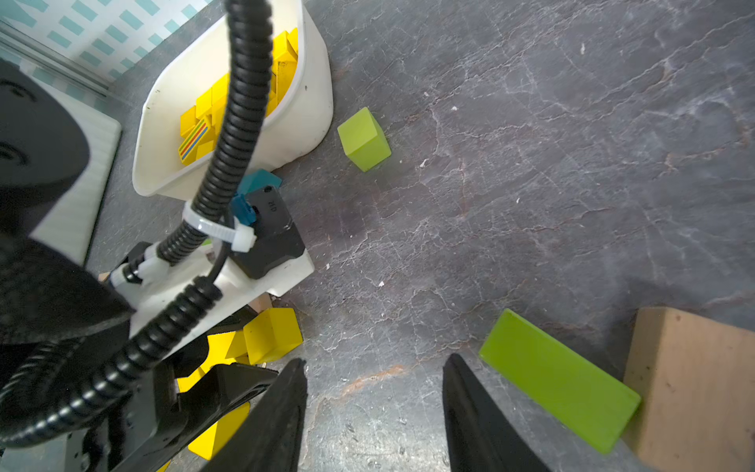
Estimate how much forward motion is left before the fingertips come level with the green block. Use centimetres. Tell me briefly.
Approximately 15.3 cm.
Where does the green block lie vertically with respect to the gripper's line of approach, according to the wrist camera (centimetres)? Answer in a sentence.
It's 5.4 cm up.
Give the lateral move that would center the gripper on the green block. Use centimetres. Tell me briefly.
0.8 cm to the left or so.
